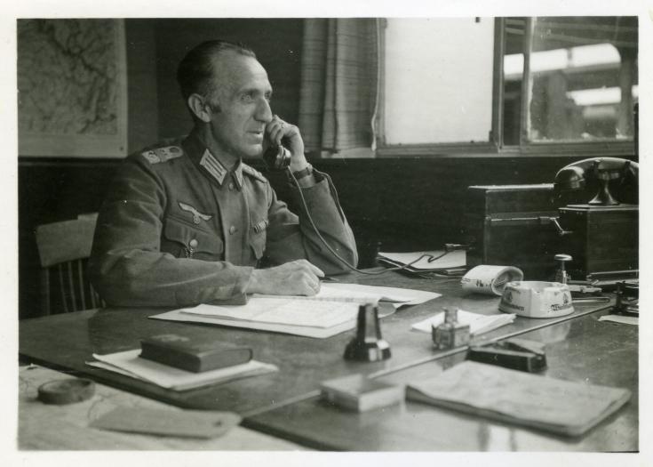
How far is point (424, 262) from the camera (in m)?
1.81
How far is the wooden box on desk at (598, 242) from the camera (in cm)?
155.4
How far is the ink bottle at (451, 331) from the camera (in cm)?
100.0
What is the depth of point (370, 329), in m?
0.94
